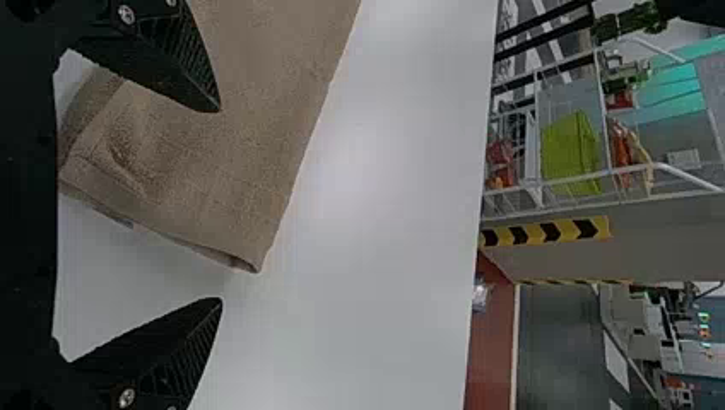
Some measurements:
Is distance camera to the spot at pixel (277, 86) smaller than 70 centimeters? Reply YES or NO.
YES

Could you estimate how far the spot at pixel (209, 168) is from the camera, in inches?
11.6 inches

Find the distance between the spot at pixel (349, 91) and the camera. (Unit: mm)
464 millimeters

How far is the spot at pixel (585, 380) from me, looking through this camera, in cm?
427.8 centimeters

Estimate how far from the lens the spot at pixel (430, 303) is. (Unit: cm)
52.5 centimeters

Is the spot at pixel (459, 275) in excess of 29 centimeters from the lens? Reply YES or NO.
YES

